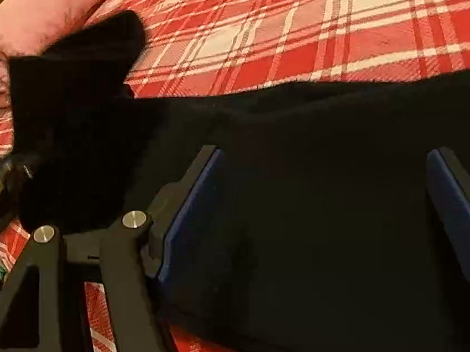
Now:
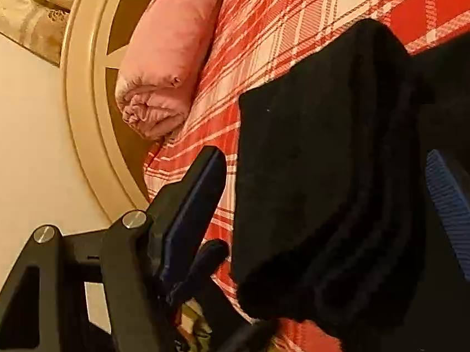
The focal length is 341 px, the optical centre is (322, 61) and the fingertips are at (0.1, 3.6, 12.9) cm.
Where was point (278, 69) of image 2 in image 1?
[130, 81]
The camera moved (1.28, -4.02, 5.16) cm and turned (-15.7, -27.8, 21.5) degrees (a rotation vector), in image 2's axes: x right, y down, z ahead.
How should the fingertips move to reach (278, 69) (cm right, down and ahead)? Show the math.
Match in image 1: (130, 81)
Lens distortion: too large to triangulate
Estimated depth ≈ 33.8 cm
Right of the camera = (x - centre x) * depth / focal length = (278 - 322) * 33.8 / 341 = -4.4 cm
Down from the camera = (y - centre y) * depth / focal length = (69 - 61) * 33.8 / 341 = 0.8 cm
From the fingertips = (right, down, depth) - fingertips = (-4.4, 0.8, 33.8) - (0.1, 3.6, 12.9) = (-4.5, -2.8, 20.9) cm
Between the fingers? no
